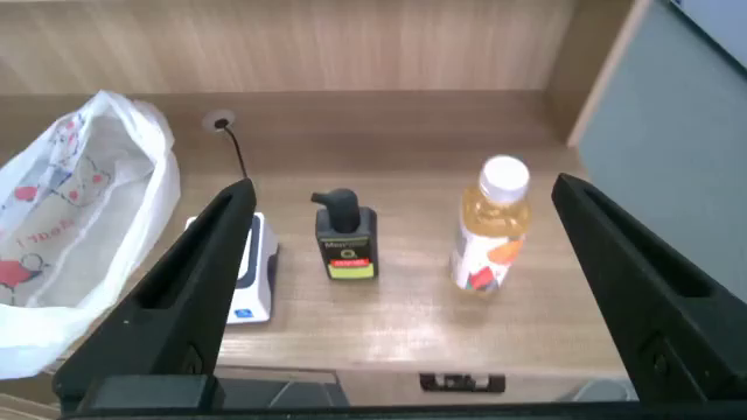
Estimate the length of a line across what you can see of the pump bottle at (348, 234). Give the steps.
Real size ≈ 6.5 cm
Edge pixels: (316, 239), (376, 231)
Size in pixels = √((376 - 316)² + (239 - 231)²) = 61 px
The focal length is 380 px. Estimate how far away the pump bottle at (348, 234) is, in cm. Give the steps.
Depth = focal length · real size / size in pixels = 380 · 6.5 / 61 = 40.5 cm
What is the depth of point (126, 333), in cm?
7.1
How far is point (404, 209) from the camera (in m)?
0.56
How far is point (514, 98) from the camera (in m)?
0.71
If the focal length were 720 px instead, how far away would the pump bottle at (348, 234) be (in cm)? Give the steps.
Depth = focal length · real size / size in pixels = 720 · 6.5 / 61 = 76.7 cm
